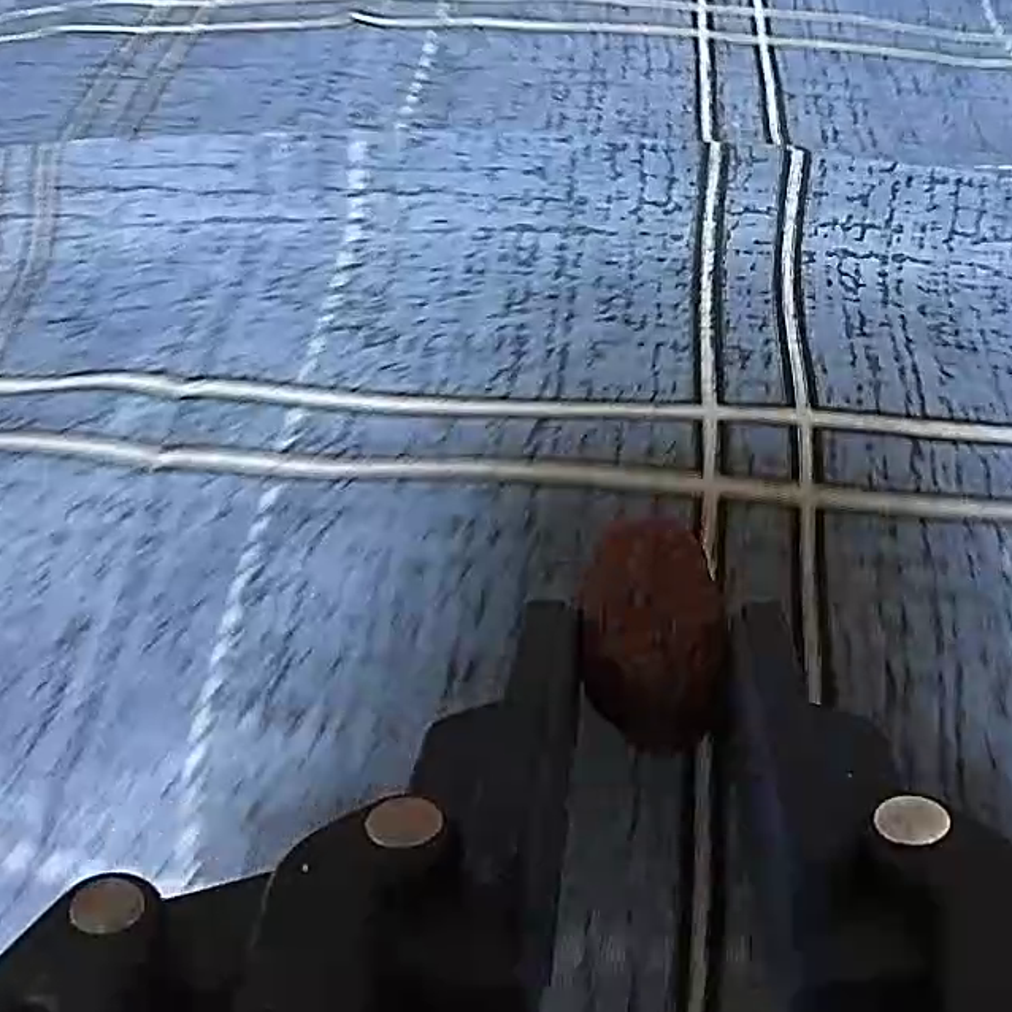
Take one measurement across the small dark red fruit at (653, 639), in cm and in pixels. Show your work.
Physical size ≈ 3.1 cm
Endpoints: (653, 517), (653, 751)
Apparent size = 751 − 517 = 234 px
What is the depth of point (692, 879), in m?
0.116
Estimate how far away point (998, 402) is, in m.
0.168
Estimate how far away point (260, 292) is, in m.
0.175
